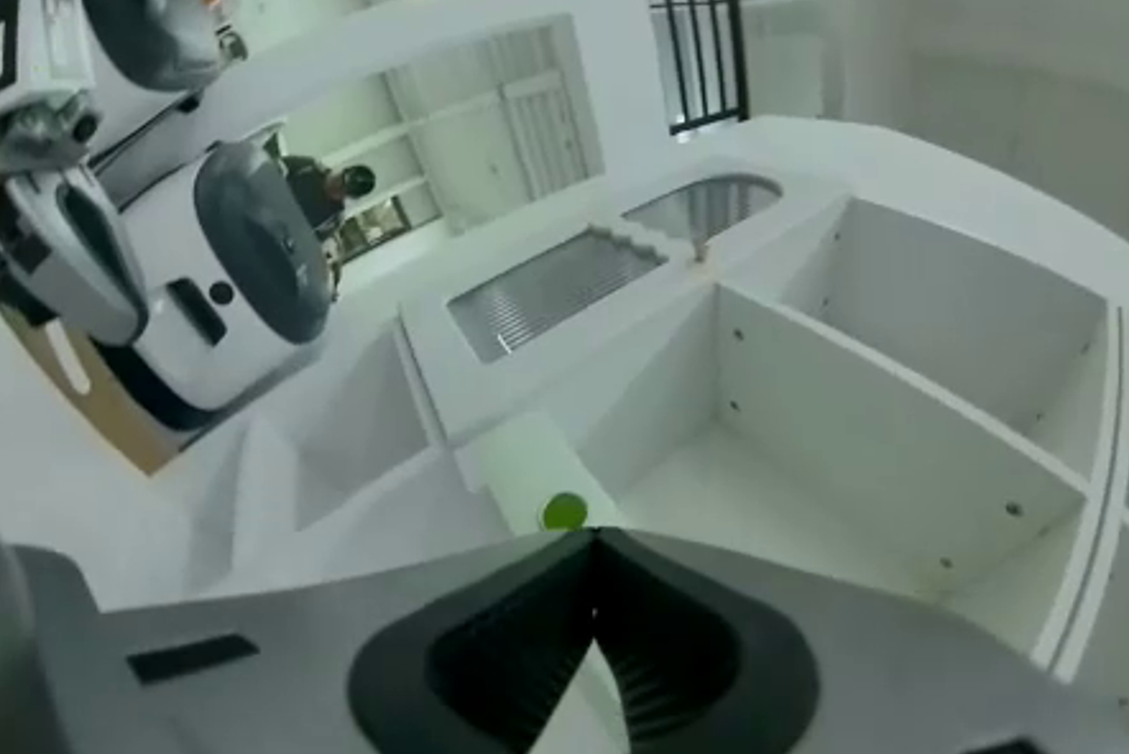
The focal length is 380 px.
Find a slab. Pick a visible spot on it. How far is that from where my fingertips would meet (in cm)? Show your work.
Where the fingertips would meet: pixel (569, 511), depth: about 10.7 cm
Slab: pixel (517, 469), depth: about 23.6 cm
Forward = object depth - fingertip depth = 23.6 - 10.7 = 12.9 cm
Right of the fingertips: about -4.2 cm
Down from the fingertips: about 3.6 cm
Distance = sqrt(forward^2 + right^2 + down^2) = sqrt(12.9^2 + (-4.2)^2 + 3.6^2) = 14.0 cm
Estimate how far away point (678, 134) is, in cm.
221.1
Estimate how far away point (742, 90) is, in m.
2.357
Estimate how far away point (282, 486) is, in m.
0.404
